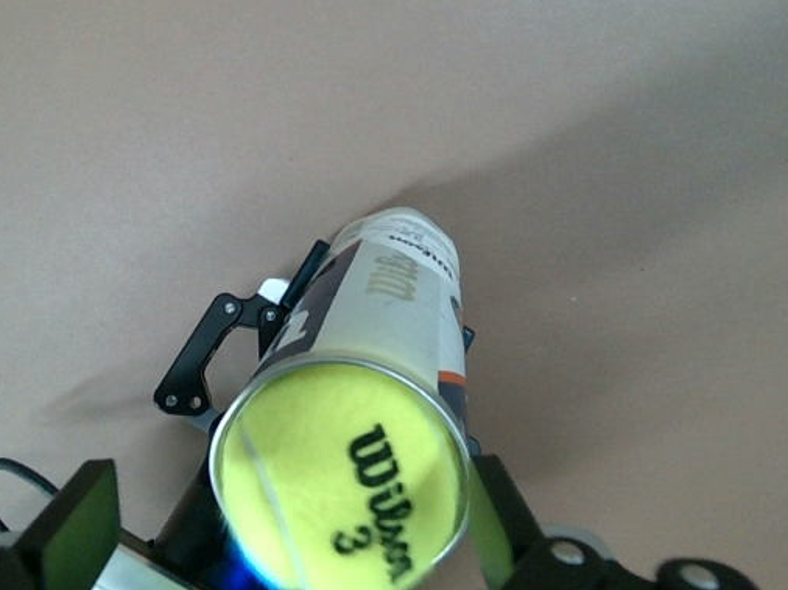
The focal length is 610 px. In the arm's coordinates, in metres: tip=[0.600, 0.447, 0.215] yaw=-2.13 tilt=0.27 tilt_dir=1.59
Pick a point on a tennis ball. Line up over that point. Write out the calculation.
Tennis ball: pixel (338, 470)
Where the gripper would land: (294, 467)
Offset right in the image ≈ 0.013 m
Offset up in the image ≈ 0.002 m
Image right, in the arm's axes = (cos(yaw), sin(yaw)) = (cos(-2.13), sin(-2.13)) = (-0.531, -0.848)
Image up, in the arm's axes = (-sin(yaw), cos(yaw)) = (0.848, -0.531)
Move = offset right × image right + offset up × image up = 0.013 × (-0.531, -0.848) + 0.002 × (0.848, -0.531) = (-0.005, -0.012) m
Goal = tip + move = (0.600, 0.447) + (-0.005, -0.012) = (0.595, 0.435) m
Distance to move = √((-0.005)² + (-0.012)²) = 0.013 m
Lined up already (within 0.02 m)? 0.013 < 0.02, so yes
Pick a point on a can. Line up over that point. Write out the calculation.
Can: pixel (380, 307)
Where the gripper would land: (294, 467)
Offset right in the image ≈ 0.017 m
Offset up in the image ≈ 0.032 m
Image right, in the arm's axes = (cos(yaw), sin(yaw)) = (cos(-2.13), sin(-2.13)) = (-0.531, -0.848)
Image up, in the arm's axes = (-sin(yaw), cos(yaw)) = (0.848, -0.531)
Move = offset right × image right + offset up × image up = 0.017 × (-0.531, -0.848) + 0.032 × (0.848, -0.531) = (0.018, -0.031) m
Goal = tip + move = (0.600, 0.447) + (0.018, -0.031) = (0.618, 0.416) m
Distance to move = √(0.018² + (-0.031)²) = 0.036 m
Lined up already (within 0.02 m)? 0.036 ≥ 0.02, so no
